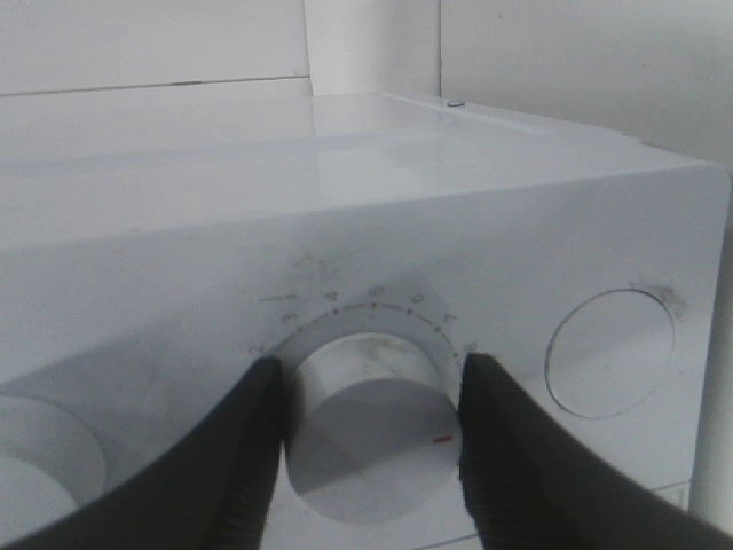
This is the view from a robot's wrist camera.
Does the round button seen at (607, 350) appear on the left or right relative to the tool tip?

Right!

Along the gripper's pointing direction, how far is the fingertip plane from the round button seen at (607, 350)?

It's 0.018 m.

